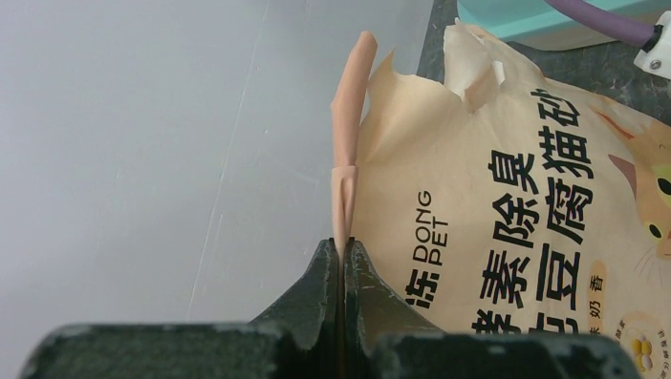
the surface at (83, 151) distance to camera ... 43.8 cm
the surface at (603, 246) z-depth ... 18.0 cm
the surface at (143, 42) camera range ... 45.7 cm
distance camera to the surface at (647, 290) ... 18.7 cm
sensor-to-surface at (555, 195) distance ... 17.4 cm
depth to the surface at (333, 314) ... 8.6 cm
